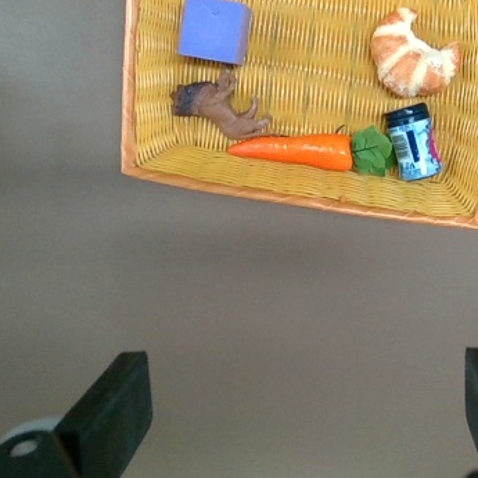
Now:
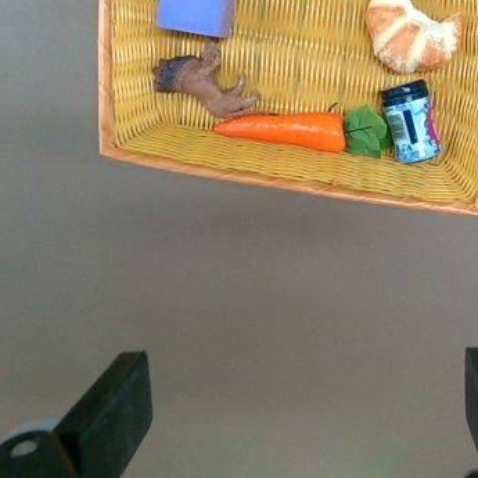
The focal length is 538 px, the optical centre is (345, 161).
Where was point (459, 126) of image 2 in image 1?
[458, 146]
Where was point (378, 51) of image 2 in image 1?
[383, 77]
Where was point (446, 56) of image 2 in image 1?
[445, 80]
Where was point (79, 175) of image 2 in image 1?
[98, 195]
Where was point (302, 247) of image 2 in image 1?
[311, 262]
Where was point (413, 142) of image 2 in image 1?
[416, 160]
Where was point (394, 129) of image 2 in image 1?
[398, 148]
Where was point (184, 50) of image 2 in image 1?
[201, 77]
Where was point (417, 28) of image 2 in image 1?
[418, 55]
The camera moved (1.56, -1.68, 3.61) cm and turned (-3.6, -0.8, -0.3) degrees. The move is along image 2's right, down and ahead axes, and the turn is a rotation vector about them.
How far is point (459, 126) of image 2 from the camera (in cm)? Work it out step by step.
Match in image 1: (458, 146)
Lens distortion: small
Corrected for the turn = (458, 146) rotated by (3.6, 0.8, 0.3) degrees = (466, 113)
Disparity in y = 113 - 126 = -13 px
Pixels from centre = 113 - 161 = -48 px
Depth = (focal length * move down - pixels from centre * move ahead) / disparity = (538 * (-1.68) - (-48) * 3.61) / (-13) = (-903.84 - (-173.28)) / (-13) = -730.56 / (-13) = 56.2 cm
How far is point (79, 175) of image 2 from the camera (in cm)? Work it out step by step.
Match in image 1: (98, 195)
Lens distortion: small
Corrected for the turn = (98, 195) rotated by (3.6, 0.8, 0.3) degrees = (107, 160)
Disparity in x = 107 - 79 = 28 px
Pixels from centre = 107 - 345 = -238 px
Depth = (focal length * move right - pixels from centre * move ahead) / disparity = (538 * 1.56 - (-238) * 3.61) / 28 = (839.28 - (-859.18)) / 28 = 1698.46 / 28 = 60.7 cm
